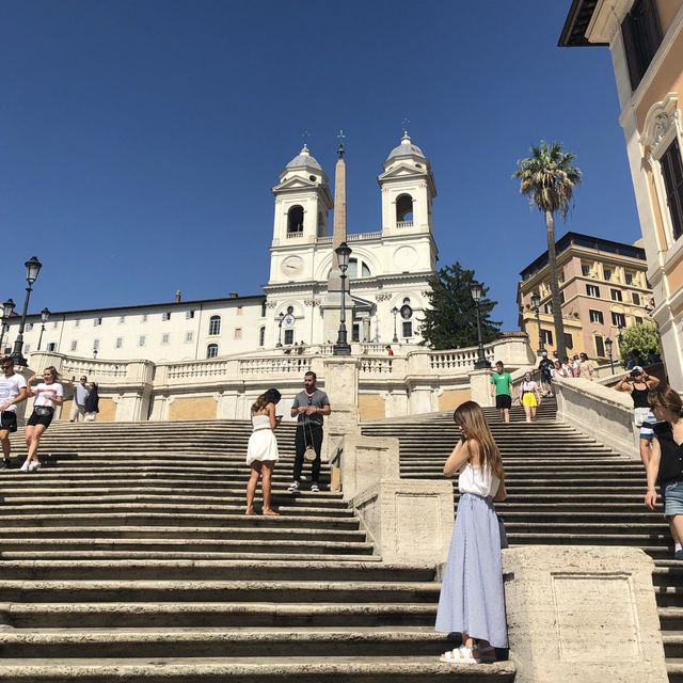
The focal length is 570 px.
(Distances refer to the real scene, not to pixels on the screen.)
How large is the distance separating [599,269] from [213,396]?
6344 centimetres

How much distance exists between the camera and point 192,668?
3789 mm

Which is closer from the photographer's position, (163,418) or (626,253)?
(163,418)

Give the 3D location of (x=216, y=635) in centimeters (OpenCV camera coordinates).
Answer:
(-92, 217, 423)

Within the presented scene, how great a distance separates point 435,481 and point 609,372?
38.1 metres

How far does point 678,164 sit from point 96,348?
7411cm

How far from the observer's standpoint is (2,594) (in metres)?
4.95

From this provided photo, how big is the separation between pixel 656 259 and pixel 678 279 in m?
1.28

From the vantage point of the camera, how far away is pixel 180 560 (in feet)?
18.4

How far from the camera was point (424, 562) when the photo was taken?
595cm

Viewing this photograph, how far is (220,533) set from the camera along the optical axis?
6.73m

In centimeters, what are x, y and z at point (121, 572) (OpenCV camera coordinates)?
(-211, 221, 550)

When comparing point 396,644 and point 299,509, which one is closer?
point 396,644

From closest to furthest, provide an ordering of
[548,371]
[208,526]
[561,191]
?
[208,526] < [548,371] < [561,191]

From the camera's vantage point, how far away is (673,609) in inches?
194

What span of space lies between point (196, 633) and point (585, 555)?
111 inches

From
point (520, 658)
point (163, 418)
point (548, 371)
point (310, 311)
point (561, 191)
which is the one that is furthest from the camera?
point (310, 311)

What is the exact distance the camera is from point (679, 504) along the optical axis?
551 centimetres

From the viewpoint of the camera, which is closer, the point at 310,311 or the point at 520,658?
the point at 520,658

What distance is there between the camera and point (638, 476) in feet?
31.4

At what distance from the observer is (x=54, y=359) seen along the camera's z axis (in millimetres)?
25031

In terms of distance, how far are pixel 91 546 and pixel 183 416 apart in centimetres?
1942

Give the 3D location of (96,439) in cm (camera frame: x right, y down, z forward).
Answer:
(-586, 234, 1376)
